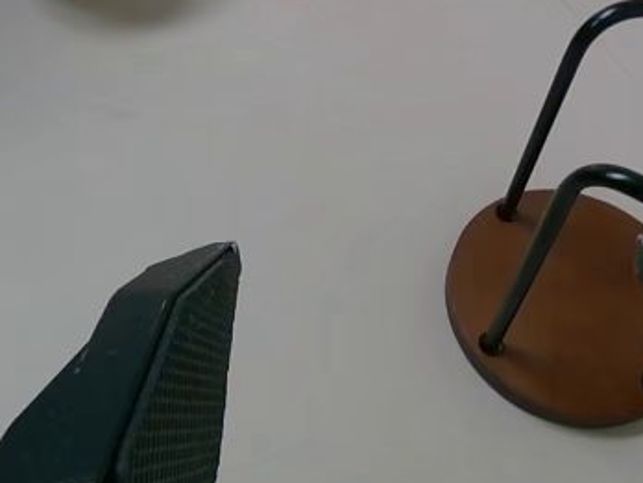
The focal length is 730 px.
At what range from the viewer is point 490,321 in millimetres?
269

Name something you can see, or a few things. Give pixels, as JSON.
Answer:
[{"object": "holder", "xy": [590, 300]}]

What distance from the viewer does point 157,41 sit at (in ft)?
1.114

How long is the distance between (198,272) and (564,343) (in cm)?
20.7

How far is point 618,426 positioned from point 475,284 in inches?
2.71

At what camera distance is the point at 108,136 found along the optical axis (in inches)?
11.98

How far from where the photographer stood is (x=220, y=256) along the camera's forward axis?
0.098 meters

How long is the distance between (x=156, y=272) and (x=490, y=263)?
210 mm

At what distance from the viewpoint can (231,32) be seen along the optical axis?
34.7 cm

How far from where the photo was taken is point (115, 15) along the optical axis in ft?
1.148

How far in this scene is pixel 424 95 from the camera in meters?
0.333

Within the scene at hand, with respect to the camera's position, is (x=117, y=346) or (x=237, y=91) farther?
(x=237, y=91)

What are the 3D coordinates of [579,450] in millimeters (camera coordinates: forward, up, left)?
(249, -70, -87)

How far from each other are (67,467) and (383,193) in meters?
0.244

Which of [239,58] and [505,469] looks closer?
[505,469]

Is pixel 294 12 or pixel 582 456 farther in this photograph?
pixel 294 12

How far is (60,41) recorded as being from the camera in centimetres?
33.5

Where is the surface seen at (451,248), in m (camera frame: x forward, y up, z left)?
(0.290, -0.003, -0.052)
